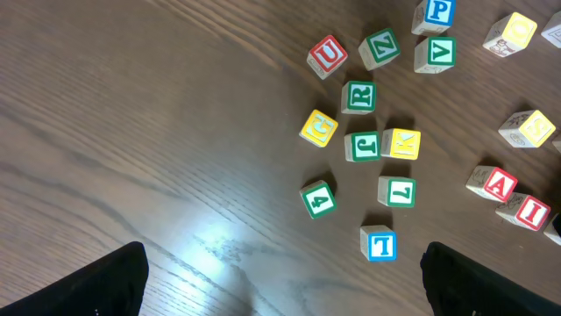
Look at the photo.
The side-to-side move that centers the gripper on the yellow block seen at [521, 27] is 25.3 centimetres to the right.
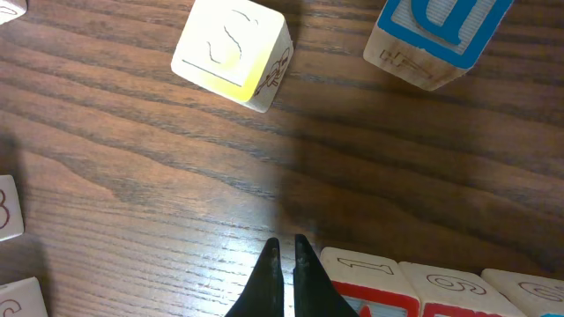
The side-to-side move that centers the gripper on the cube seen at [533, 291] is 8.2 centimetres to the right.
